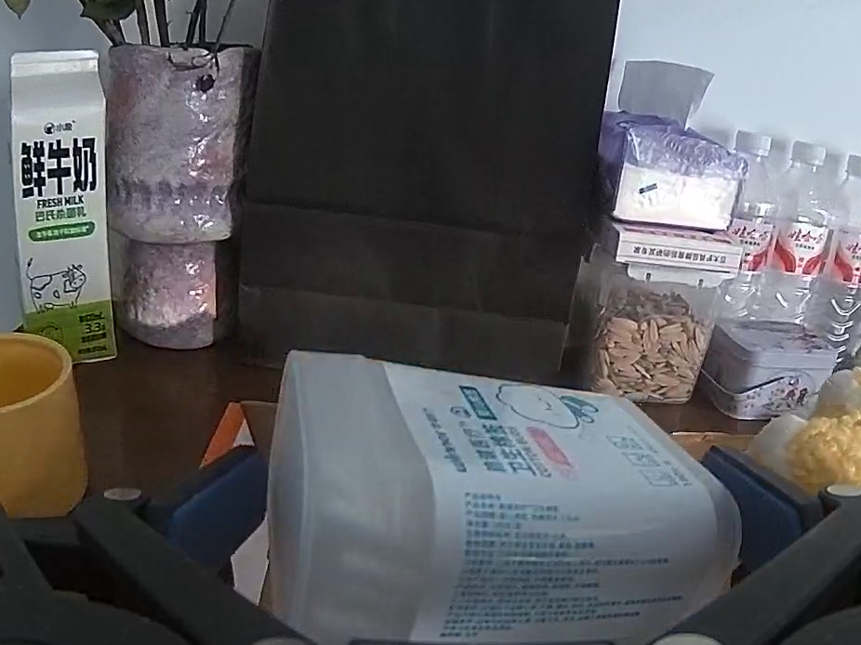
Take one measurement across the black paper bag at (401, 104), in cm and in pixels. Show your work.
Actual span ≈ 25.0 cm
Endpoints: (259, 85), (599, 132)
Span in the image = √((599 − 259)² + (132 − 85)²) = 343 px
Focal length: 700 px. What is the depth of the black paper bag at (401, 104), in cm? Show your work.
Distance = focal length × actual span / span in the image = 700 × 25.0 / 343 = 51.0 cm
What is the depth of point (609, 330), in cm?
53.6
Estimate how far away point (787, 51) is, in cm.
59.4
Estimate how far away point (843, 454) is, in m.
0.176
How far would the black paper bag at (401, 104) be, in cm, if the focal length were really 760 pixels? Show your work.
Distance = focal length × actual span / span in the image = 760 × 25.0 / 343 = 55.4 cm
